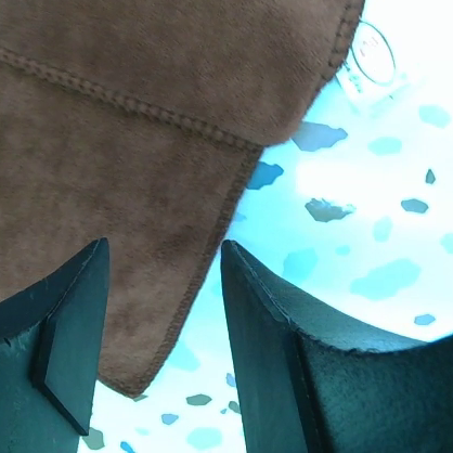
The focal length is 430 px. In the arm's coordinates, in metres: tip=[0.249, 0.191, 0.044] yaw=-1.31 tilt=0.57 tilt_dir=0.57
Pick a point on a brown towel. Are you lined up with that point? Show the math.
Brown towel: pixel (42, 94)
Spot straight below the gripper: (180, 215)
Gap right in the picture ≈ -0.056 m
Gap up in the picture ≈ 0.049 m
Picture right, in the arm's axes = (cos(yaw), sin(yaw)) = (cos(-1.31), sin(-1.31)) = (0.258, -0.966)
Picture up, in the arm's axes = (-sin(yaw), cos(yaw)) = (0.966, 0.258)
Move = gap right × picture right + gap up × picture up = -0.056 × (0.258, -0.966) + 0.049 × (0.966, 0.258) = (0.033, 0.067) m
Target = tip + move = (0.249, 0.191) + (0.033, 0.067) = (0.282, 0.258) m
Length of the move = √(0.033² + 0.067²) = 0.075 m
Lined up (within 0.02 m)? 0.075 ≥ 0.02, so no
